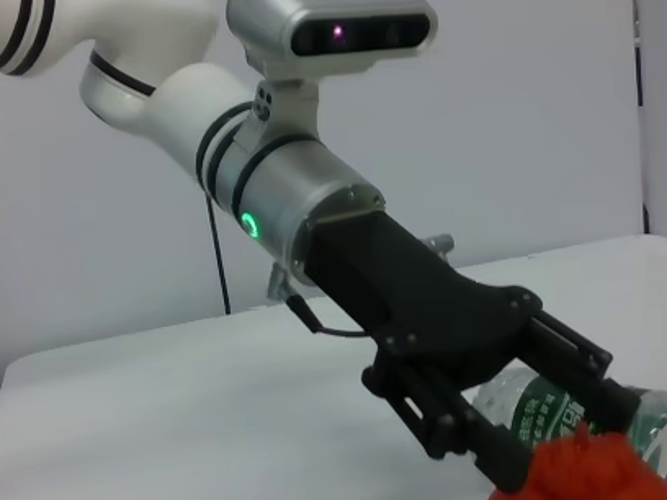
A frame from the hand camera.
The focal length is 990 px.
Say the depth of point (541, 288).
81.4 centimeters
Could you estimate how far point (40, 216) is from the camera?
82.5 centimeters
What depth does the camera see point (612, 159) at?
92.2 centimeters
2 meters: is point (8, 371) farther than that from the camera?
Nope
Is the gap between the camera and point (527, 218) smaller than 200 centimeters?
Yep
